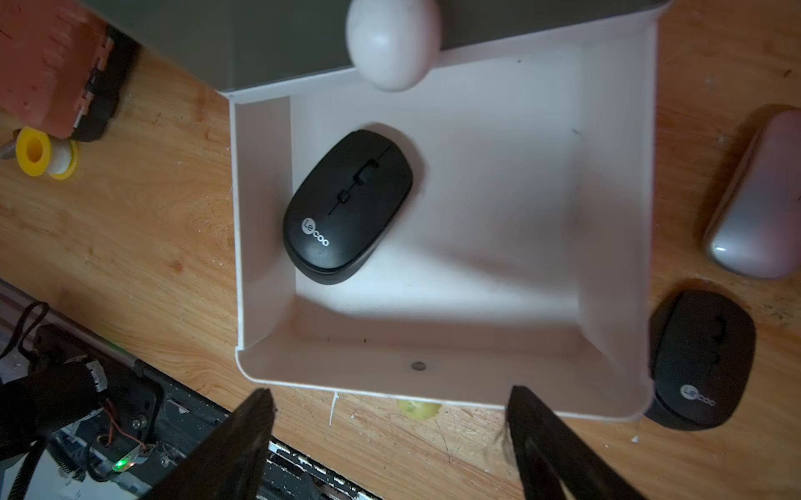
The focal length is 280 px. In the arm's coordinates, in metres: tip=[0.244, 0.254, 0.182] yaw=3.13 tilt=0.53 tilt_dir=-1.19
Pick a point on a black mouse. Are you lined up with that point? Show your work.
Black mouse: pixel (346, 208)
Going straight down, the gripper lands at: (434, 309)
Gap right in the picture: about -0.044 m
Gap up in the picture: about 0.072 m
Picture right, in the arm's axes = (cos(yaw), sin(yaw)) = (cos(3.13), sin(3.13)) = (-1.000, 0.012)
Picture up, in the arm's axes = (-sin(yaw), cos(yaw)) = (-0.012, -1.000)
Move = gap right * picture right + gap up * picture up = -0.044 * (-1.000, 0.012) + 0.072 * (-0.012, -1.000) = (0.043, -0.073) m
Goal = tip + move = (0.244, 0.254) + (0.043, -0.073) = (0.287, 0.181) m
Length of the move = sqrt(0.043^2 + (-0.073)^2) = 0.085 m
Lined up (within 0.02 m)? 0.085 >= 0.02, so no
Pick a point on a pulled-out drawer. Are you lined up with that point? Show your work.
Pulled-out drawer: pixel (641, 217)
Going straight down, the gripper lands at: (434, 309)
Gap right in the picture: about 0.099 m
Gap up in the picture: about 0.064 m
Picture right, in the arm's axes = (cos(yaw), sin(yaw)) = (cos(3.13), sin(3.13)) = (-1.000, 0.012)
Picture up, in the arm's axes = (-sin(yaw), cos(yaw)) = (-0.012, -1.000)
Move = gap right * picture right + gap up * picture up = 0.099 * (-1.000, 0.012) + 0.064 * (-0.012, -1.000) = (-0.100, -0.063) m
Goal = tip + move = (0.244, 0.254) + (-0.100, -0.063) = (0.144, 0.191) m
Length of the move = sqrt((-0.100)^2 + (-0.063)^2) = 0.118 m
Lined up (within 0.02 m)? 0.118 >= 0.02, so no
